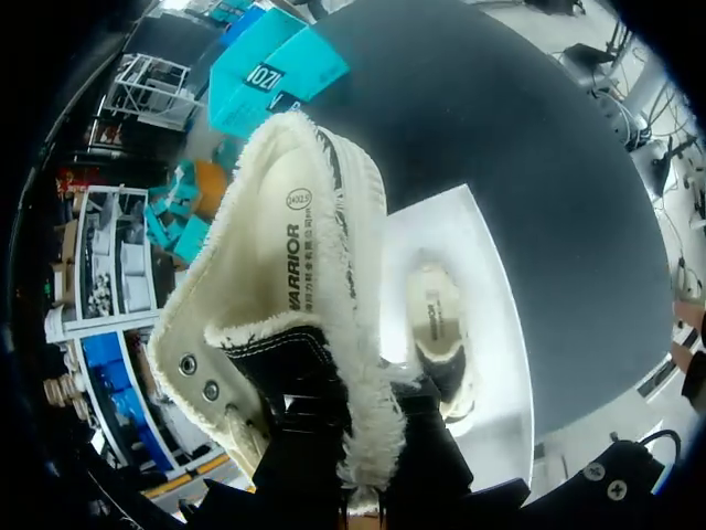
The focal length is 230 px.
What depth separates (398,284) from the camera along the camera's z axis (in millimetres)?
343

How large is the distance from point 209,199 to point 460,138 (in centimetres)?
151.7

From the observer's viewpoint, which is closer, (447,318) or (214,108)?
(447,318)

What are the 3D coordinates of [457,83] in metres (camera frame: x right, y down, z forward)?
(0.165, -0.320, 0.273)

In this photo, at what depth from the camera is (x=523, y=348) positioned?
26.0 centimetres

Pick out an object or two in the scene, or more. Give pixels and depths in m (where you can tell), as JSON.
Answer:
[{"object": "fleece-lined shoe", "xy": [297, 276]}, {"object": "white shoebox", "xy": [485, 265], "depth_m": 0.285}]

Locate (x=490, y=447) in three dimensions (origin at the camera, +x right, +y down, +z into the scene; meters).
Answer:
(0.223, 0.300, 0.266)

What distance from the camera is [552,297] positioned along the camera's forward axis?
0.241 m

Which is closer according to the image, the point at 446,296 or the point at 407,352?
the point at 446,296

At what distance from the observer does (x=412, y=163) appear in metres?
0.325

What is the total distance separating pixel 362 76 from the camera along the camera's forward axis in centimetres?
34.8

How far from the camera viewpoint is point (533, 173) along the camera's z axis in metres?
0.242

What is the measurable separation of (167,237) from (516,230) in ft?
5.620

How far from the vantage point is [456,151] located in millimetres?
292

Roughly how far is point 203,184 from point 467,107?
1.524 m

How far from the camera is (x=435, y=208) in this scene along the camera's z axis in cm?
31.3

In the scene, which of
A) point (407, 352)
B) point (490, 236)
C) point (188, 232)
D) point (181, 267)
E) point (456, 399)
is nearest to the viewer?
point (456, 399)

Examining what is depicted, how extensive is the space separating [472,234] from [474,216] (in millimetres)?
25
